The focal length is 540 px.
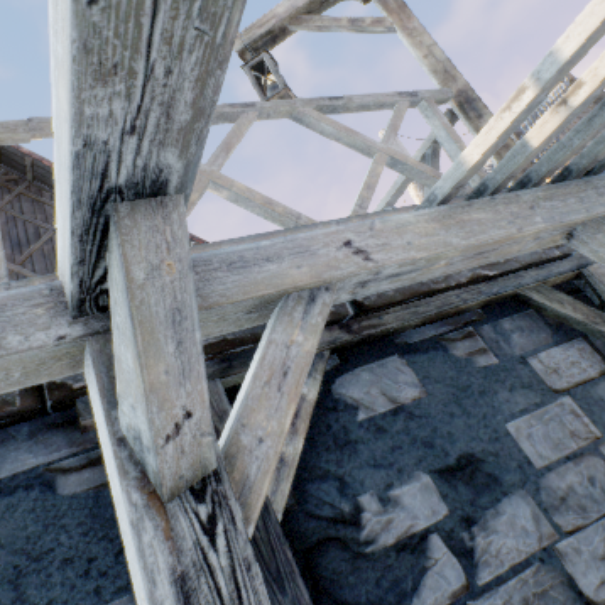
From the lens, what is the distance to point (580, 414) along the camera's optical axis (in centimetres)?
300

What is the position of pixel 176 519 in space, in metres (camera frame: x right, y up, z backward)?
(-0.31, -0.50, -1.35)

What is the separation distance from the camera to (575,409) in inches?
118

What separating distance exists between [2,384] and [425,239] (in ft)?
4.92

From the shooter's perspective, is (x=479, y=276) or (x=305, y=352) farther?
(x=479, y=276)

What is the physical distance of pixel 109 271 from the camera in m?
1.24

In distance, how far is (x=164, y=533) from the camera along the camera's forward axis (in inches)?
52.4

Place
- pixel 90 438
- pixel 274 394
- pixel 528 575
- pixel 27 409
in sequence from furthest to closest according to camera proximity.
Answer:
pixel 528 575 → pixel 90 438 → pixel 27 409 → pixel 274 394

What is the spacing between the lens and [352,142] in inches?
137

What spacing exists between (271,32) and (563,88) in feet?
63.2

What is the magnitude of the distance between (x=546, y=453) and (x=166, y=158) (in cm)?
247

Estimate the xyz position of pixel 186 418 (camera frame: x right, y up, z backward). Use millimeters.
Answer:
(-282, -267, -1327)

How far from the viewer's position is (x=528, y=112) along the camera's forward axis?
1.77 m

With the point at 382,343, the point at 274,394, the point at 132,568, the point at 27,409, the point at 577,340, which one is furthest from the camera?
the point at 577,340

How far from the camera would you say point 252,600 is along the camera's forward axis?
52.8 inches

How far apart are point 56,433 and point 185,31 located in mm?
1891

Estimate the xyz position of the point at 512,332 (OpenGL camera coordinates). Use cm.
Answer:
(117, -14, -322)

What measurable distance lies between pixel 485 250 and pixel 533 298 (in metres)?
1.20

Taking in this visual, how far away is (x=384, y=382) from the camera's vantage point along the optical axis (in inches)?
109

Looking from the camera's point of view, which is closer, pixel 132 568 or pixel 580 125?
pixel 132 568

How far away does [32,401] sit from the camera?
203cm

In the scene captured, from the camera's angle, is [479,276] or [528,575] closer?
[528,575]

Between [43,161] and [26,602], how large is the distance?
8.04m
